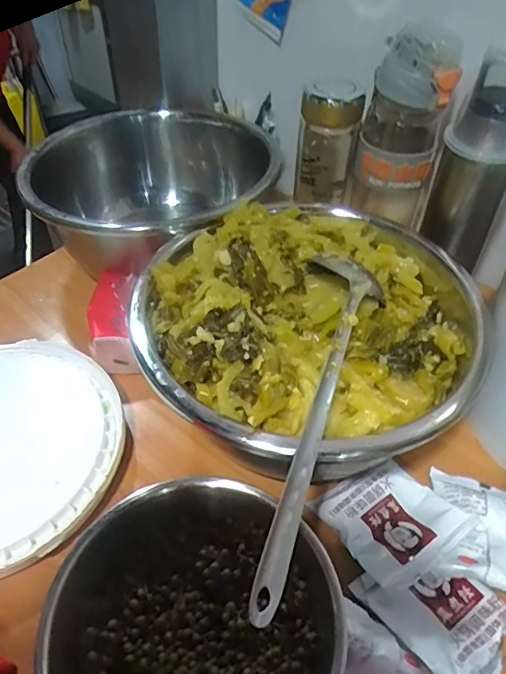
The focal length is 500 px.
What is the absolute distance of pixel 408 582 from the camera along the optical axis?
32.9cm

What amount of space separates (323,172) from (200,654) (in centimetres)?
51.4

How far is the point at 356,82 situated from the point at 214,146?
15.9cm

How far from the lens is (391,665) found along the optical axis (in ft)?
0.96

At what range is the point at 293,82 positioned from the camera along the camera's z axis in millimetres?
615

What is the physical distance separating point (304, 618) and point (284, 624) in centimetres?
1.3

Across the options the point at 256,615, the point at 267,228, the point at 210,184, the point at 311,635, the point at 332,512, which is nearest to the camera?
the point at 256,615

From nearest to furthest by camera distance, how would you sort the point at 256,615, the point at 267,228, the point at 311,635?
the point at 256,615, the point at 311,635, the point at 267,228

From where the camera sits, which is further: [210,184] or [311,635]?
[210,184]

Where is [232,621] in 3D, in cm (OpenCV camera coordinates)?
(-1.2, 16.7, 29.4)

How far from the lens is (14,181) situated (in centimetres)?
38.9

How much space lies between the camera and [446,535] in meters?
0.35

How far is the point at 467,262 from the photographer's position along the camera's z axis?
478mm

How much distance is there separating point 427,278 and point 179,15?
1.304 feet

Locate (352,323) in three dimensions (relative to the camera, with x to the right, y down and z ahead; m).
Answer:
(0.070, -0.009, 0.352)

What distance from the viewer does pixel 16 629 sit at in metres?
0.33

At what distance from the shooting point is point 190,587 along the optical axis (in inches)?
12.07

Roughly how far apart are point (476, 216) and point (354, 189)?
0.14m

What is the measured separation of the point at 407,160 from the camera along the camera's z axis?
0.48 m

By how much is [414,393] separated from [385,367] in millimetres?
26

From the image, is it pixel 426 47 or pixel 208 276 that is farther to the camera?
pixel 426 47

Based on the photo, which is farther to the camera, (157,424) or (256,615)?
(157,424)

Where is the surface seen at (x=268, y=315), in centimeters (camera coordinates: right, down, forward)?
(1.1, -1.6, 38.1)
